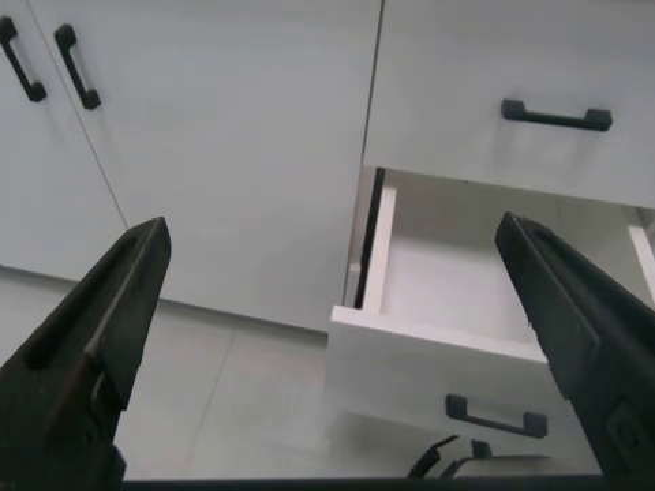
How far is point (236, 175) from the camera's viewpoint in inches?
23.90

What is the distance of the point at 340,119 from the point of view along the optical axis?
515mm

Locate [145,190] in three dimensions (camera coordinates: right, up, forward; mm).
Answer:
(-276, 85, 660)

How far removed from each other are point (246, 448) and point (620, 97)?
80.6cm

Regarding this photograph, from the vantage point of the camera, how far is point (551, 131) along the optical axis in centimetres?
47.9

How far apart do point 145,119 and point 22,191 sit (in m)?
0.327

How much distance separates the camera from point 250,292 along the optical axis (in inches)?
32.20

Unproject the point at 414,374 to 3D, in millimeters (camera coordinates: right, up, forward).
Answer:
(87, -131, 460)

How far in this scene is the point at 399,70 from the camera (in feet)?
1.502

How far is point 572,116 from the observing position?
46.2 centimetres

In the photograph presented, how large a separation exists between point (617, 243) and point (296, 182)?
1.371 feet

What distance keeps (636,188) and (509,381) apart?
0.267m

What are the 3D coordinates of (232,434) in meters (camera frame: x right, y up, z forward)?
(-0.190, -0.373, 0.871)

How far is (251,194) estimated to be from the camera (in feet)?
2.064

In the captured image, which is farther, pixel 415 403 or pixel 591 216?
pixel 591 216

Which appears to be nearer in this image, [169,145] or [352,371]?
[352,371]

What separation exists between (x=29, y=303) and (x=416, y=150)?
976 millimetres

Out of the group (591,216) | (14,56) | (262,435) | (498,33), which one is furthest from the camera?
(262,435)

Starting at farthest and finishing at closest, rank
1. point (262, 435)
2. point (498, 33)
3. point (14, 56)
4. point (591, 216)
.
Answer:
point (262, 435)
point (591, 216)
point (14, 56)
point (498, 33)

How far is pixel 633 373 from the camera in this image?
8.0 cm

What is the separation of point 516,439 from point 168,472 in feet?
2.080

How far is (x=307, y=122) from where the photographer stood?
0.524 m

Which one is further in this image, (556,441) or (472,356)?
(556,441)
